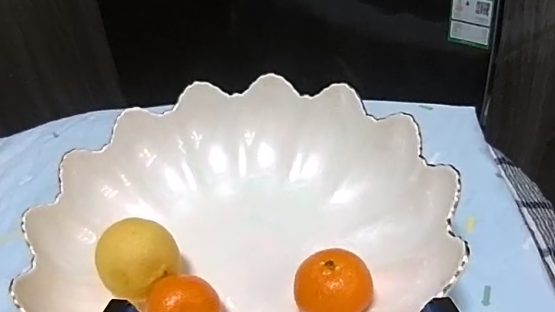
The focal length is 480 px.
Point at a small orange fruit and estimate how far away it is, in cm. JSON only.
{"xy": [334, 289], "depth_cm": 26.7}
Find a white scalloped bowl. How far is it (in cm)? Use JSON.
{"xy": [261, 178], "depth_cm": 38.1}
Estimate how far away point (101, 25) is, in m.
0.719
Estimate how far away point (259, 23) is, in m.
0.574
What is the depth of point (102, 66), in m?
0.772
